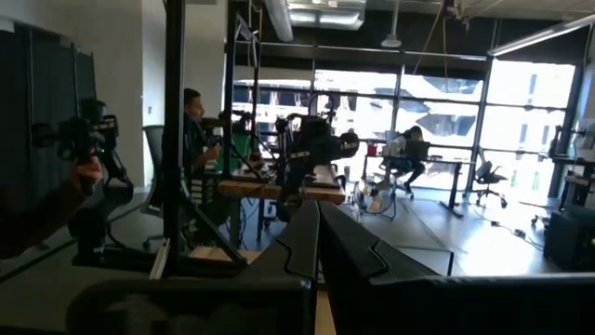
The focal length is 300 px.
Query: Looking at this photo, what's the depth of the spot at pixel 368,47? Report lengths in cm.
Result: 466cm
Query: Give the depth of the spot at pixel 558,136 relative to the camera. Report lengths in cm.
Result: 373cm
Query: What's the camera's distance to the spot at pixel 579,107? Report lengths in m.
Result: 4.26m
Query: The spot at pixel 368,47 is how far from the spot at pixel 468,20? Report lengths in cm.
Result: 145cm
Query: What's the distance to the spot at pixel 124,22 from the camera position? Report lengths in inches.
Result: 142in
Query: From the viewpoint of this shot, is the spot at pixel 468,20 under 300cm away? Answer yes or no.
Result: no
